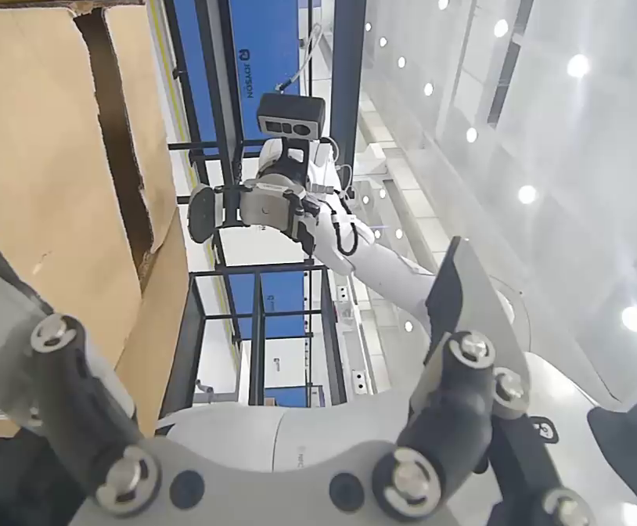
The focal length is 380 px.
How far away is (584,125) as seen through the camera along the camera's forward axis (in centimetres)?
433.8

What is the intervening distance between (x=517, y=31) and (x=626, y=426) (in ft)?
17.957

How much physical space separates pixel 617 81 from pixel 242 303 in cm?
445.7

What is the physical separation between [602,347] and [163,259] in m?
5.944

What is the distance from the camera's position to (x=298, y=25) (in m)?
2.647

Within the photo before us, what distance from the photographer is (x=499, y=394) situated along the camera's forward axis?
3.50 inches

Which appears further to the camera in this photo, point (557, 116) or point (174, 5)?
point (557, 116)

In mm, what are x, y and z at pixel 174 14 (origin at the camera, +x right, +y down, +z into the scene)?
(-1064, -1856, 2501)

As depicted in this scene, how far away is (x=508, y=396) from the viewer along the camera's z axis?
0.088m

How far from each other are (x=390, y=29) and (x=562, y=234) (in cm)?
421.5

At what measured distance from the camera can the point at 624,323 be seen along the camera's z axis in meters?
4.727

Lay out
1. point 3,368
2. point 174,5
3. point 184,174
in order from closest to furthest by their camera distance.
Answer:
point 3,368, point 174,5, point 184,174

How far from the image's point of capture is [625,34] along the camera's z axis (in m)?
3.665

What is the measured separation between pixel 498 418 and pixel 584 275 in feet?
19.030

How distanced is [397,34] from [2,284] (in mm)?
7333

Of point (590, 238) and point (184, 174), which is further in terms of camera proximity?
point (590, 238)

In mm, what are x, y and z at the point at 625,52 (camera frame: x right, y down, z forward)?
(3086, -2085, 3743)

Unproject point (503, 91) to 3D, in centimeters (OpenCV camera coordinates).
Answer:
(248.1, -228.1, 506.7)

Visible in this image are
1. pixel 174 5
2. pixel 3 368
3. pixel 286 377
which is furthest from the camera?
pixel 286 377

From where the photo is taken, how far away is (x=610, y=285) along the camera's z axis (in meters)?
4.722

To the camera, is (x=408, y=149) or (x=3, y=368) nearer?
(x=3, y=368)

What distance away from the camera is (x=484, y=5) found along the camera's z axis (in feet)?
15.620

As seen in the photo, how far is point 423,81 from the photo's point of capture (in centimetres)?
603.1
